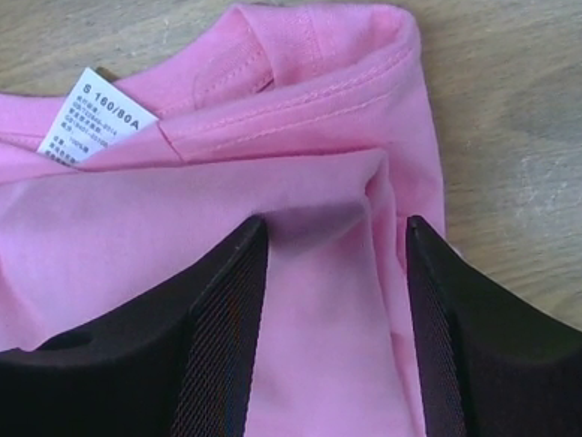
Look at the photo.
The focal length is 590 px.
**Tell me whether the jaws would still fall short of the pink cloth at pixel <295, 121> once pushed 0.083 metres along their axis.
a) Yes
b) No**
b

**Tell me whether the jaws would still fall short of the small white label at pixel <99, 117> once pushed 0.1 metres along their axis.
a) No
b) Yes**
a

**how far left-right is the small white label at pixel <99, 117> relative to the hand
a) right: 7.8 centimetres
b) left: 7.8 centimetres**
b

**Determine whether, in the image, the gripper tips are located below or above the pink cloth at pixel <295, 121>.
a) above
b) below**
b

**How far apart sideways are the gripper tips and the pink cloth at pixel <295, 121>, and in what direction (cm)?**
Left: 1.2 centimetres

